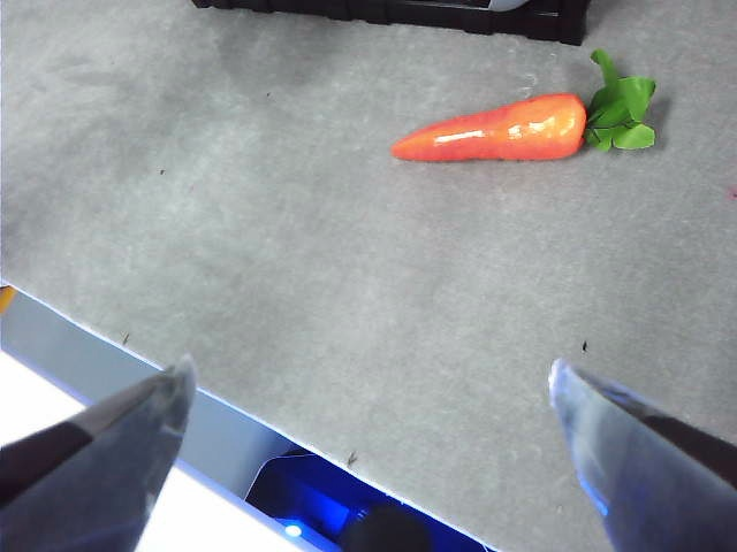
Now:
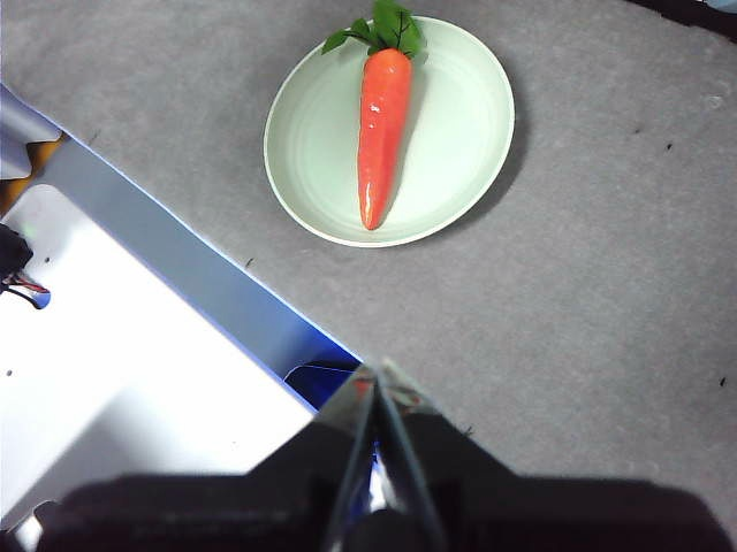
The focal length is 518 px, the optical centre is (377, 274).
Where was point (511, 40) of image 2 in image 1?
[342, 83]
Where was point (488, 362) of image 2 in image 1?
[362, 381]
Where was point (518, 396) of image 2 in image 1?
[395, 408]
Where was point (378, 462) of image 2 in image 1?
moved
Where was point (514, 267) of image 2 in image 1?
[373, 282]
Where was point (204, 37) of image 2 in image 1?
[75, 143]
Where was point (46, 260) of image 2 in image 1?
out of view
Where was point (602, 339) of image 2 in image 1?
[463, 332]
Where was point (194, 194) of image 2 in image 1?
[72, 286]
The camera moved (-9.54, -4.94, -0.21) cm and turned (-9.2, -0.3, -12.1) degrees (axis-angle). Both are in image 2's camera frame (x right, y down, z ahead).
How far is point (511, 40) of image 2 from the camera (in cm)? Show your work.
Same point in image 1: (342, 83)
Lens distortion: small
With the camera's turn undone = (342, 83) rotated by (9.2, 0.3, 12.1) degrees = (395, -21)
Parallax in x = 395 − 511 = -116 px
Pixels from centre = 395 − 377 = 18 px
Depth = (focal length × move right − pixels from centre × move ahead) / parallax = (518 × (-9.54) − 18 × (-0.21)) / (-116) = (-4941.72 − (-3.78)) / (-116) = -4937.94 / (-116) = 42.6 cm
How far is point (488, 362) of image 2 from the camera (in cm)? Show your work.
Same point in image 1: (362, 381)
Lens distortion: small
With the camera's turn undone = (362, 381) rotated by (9.2, 0.3, 12.1) degrees = (352, 292)
Parallax in x = 352 − 488 = -136 px
Pixels from centre = 352 − 377 = -25 px
Depth = (focal length × move right − pixels from centre × move ahead) / parallax = (518 × (-9.54) − (-25) × (-0.21)) / (-136) = (-4941.72 − 5.25) / (-136) = -4946.97 / (-136) = 36.4 cm
